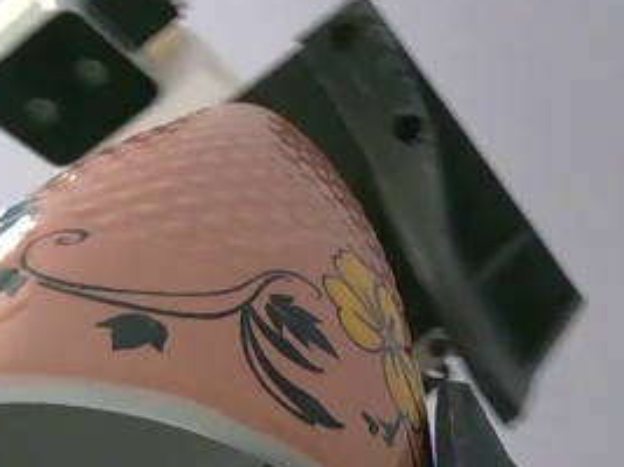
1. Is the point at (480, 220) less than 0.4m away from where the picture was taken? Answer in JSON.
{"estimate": true}
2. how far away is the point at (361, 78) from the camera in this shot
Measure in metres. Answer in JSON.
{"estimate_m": 0.236}
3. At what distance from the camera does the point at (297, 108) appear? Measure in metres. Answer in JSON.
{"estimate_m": 0.251}
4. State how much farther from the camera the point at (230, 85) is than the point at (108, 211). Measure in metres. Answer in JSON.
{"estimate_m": 0.157}
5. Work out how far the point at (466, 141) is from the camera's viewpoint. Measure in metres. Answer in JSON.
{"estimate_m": 0.243}
